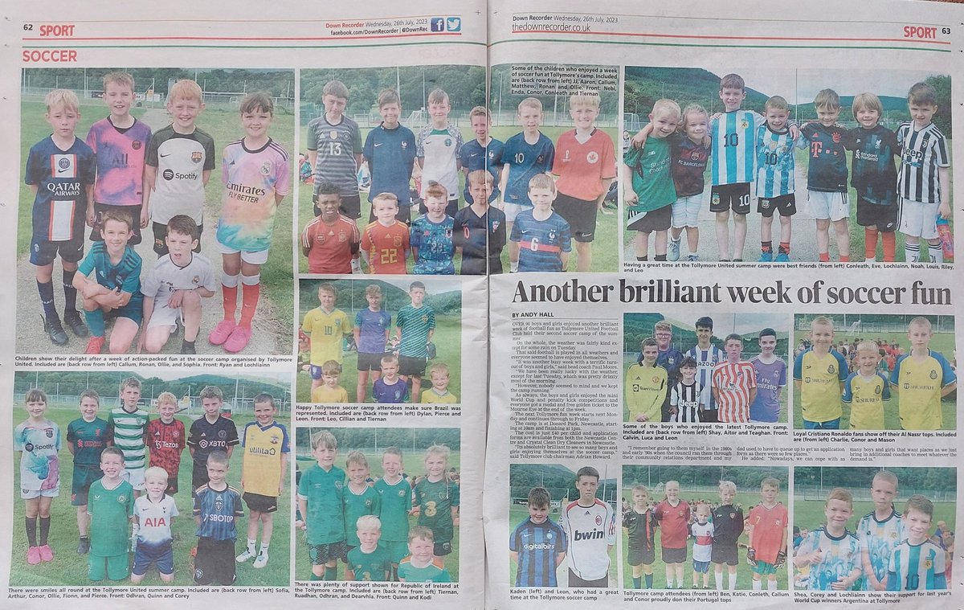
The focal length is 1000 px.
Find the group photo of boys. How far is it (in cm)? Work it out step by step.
Pixel: (786, 164)
Edge pixels: (623, 161), (948, 167)
Size in the image = sqrt((948 - 623)^2 + (167 - 161)^2) = 325 px
Real size: about 20.0 cm
Distance from the camera = focal length * real size / size in the image = 1000 * 20.0 / 325 = 61.5 cm
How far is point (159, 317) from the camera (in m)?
0.61
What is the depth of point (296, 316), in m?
0.61
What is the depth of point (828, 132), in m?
0.62
